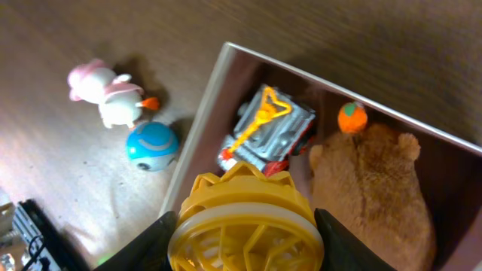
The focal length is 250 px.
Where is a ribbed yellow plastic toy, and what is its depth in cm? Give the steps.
Location: (246, 229)
Edge pixels: (180, 216), (312, 216)
Span in pixels = 312 - 180 = 132 px
Real span ~ 4.4 cm
Depth = focal length * real span / span in pixels = 250 * 4.4 / 132 = 8.3 cm
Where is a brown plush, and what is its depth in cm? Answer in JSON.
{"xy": [365, 188], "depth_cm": 15.4}
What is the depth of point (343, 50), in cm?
22.5
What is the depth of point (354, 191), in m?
0.156
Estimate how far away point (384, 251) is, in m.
0.147
